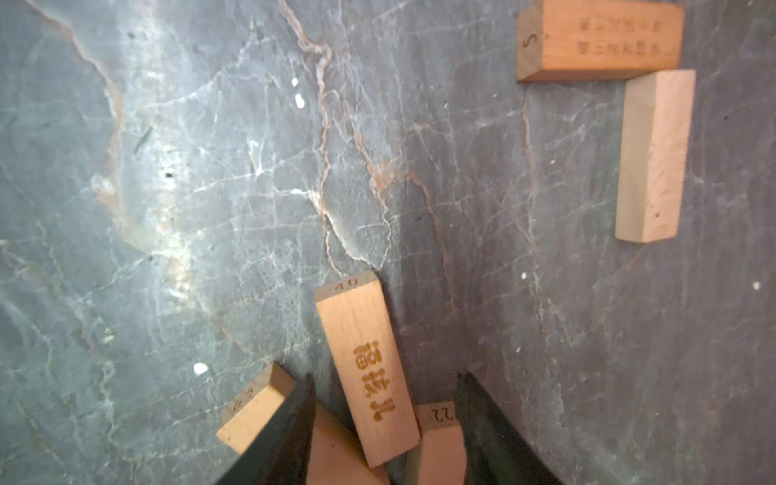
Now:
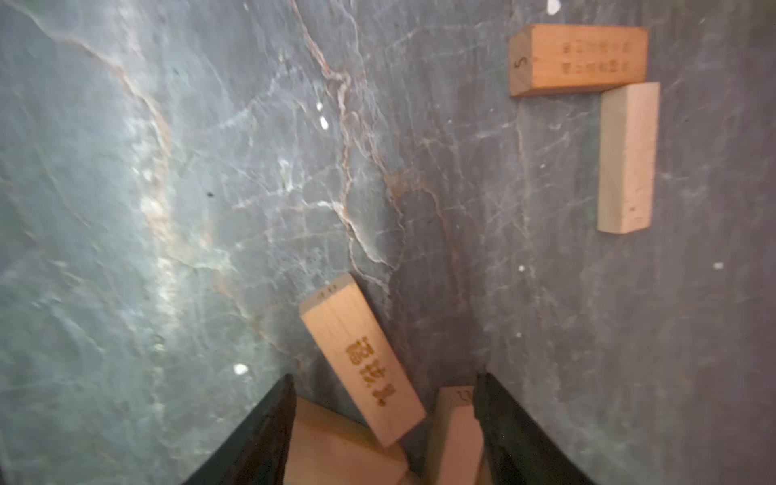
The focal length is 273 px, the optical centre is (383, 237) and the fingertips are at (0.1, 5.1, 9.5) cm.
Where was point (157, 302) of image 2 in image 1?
[108, 290]
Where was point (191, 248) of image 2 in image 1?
[147, 233]
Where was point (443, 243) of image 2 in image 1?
[433, 243]
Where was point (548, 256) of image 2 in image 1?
[556, 263]
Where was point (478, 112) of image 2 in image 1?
[479, 97]
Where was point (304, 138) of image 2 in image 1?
[276, 116]
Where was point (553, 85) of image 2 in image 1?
[567, 67]
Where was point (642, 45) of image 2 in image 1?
[676, 25]
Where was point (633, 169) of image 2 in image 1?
[660, 169]
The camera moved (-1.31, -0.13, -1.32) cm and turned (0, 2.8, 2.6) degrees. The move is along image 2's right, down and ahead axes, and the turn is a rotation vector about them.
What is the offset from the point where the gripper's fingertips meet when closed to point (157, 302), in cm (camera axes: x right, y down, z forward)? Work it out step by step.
In image 1: (108, 290)
Lens distortion: small
With the camera's turn undone = (108, 290) rotated by (0, -2.8, -2.6) degrees = (83, 306)
Parallax in x = 83 - 157 = -74 px
Pixels from centre = 83 - 383 = -300 px
Depth = (focal length · move right - pixels from centre · move ahead) / parallax = (273 · (-1.31) - (-300) · (-1.32)) / (-74) = (-357.63 - 396) / (-74) = -753.63 / (-74) = 10.2 cm
Right of the camera = (x - centre x) · depth / focal length = (157 - 383) · 10.2 / 273 = -8.4 cm
Down from the camera = (y - centre y) · depth / focal length = (302 - 237) · 10.2 / 273 = 2.4 cm
Offset = (right, down, depth) - fingertips = (-8.4, 2.4, 10.2) - (0.1, 5.1, 9.5) = (-8.5, -2.7, 0.7) cm
Between the fingers? no
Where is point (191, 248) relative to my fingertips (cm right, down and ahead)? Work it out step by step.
In image 1: (147, 233)
Lens distortion: small
With the camera's turn undone = (147, 233) rotated by (0, -2.8, -2.6) degrees = (123, 244)
Parallax in x = 123 - 191 = -68 px
Pixels from centre = 123 - 383 = -260 px
Depth = (focal length · move right - pixels from centre · move ahead) / parallax = (273 · (-1.31) - (-260) · (-1.32)) / (-68) = (-357.63 - 343.2) / (-68) = -700.83 / (-68) = 10.3 cm
Right of the camera = (x - centre x) · depth / focal length = (191 - 383) · 10.3 / 273 = -7.2 cm
Down from the camera = (y - centre y) · depth / focal length = (248 - 237) · 10.3 / 273 = 0.4 cm
Offset = (right, down, depth) - fingertips = (-7.2, 0.4, 10.3) - (0.1, 5.1, 9.5) = (-7.3, -4.7, 0.8) cm
Between the fingers? no
